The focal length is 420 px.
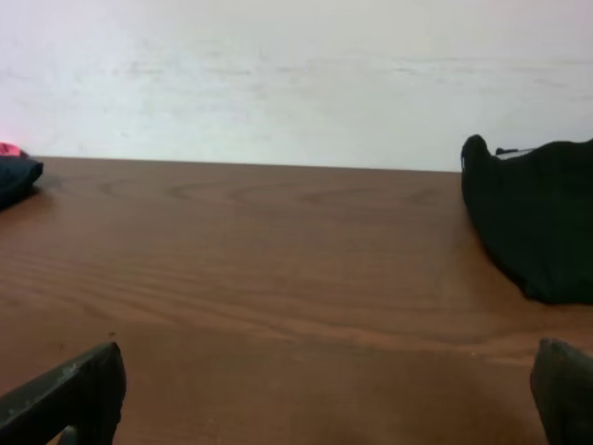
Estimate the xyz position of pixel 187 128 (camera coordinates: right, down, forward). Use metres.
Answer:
(-0.170, -0.147, 0.662)

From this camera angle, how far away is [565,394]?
0.077m

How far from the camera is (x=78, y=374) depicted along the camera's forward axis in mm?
84

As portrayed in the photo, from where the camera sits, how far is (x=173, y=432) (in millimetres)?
273

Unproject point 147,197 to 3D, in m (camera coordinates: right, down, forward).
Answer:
(-0.203, -0.034, 0.584)

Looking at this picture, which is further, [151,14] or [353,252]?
[151,14]

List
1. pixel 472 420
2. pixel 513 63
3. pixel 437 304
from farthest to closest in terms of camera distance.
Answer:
1. pixel 513 63
2. pixel 437 304
3. pixel 472 420

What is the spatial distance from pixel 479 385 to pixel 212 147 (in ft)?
1.712

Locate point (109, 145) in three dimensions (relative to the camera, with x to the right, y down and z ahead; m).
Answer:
(-0.313, -0.130, 0.716)

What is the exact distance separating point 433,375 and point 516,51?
0.417 meters

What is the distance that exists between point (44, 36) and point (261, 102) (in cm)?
34.7

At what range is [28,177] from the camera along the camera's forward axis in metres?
0.606

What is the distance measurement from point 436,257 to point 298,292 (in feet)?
0.480

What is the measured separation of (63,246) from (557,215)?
0.538m

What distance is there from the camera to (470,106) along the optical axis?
0.538 metres

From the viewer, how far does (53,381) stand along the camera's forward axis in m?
0.078

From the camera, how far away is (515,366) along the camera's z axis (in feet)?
0.958

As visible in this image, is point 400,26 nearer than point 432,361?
No

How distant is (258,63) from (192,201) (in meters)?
0.213

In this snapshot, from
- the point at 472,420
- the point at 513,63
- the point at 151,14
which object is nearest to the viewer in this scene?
the point at 472,420

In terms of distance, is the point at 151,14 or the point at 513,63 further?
the point at 151,14

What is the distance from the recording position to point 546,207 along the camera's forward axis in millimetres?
413

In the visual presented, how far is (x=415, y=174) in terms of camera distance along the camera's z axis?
589 mm
